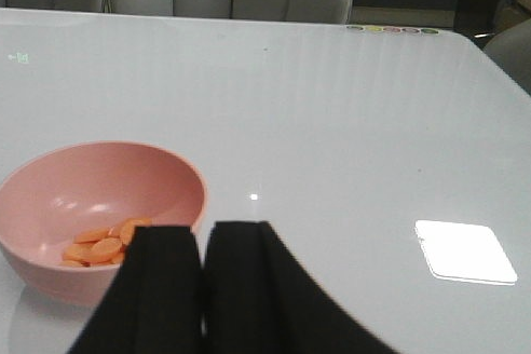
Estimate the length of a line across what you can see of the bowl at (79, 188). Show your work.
Real size ~ 13.2 cm
Edge pixels: (13, 267), (172, 153)
Size in pixels = sqrt((172 - 13)**2 + (267 - 153)**2) = 196 px
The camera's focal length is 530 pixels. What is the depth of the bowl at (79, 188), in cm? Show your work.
Distance = focal length * real size / size in pixels = 530 * 13.2 / 196 = 35.7 cm
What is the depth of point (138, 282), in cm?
9.3
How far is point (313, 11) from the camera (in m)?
0.973
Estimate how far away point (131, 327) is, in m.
0.080
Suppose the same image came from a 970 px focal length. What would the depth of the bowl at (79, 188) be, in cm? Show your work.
Distance = focal length * real size / size in pixels = 970 * 13.2 / 196 = 65.3 cm
